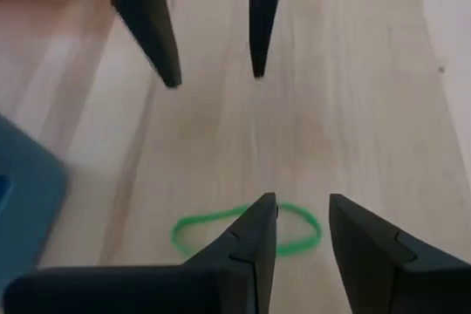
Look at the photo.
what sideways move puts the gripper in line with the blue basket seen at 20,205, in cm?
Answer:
Left: 13 centimeters
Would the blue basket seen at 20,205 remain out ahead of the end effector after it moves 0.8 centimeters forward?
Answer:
Yes
